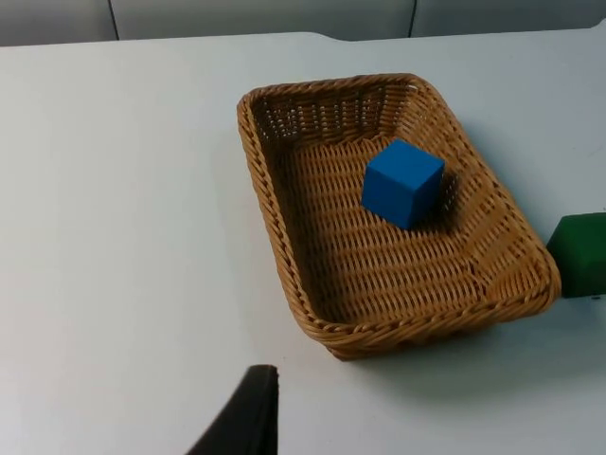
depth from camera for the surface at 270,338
0.458 meters
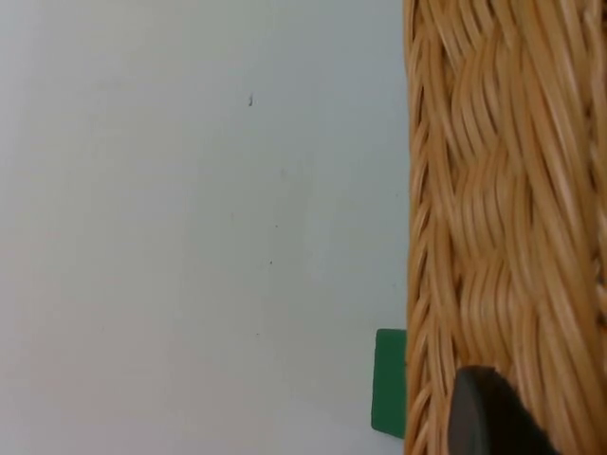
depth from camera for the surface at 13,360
0.223 meters
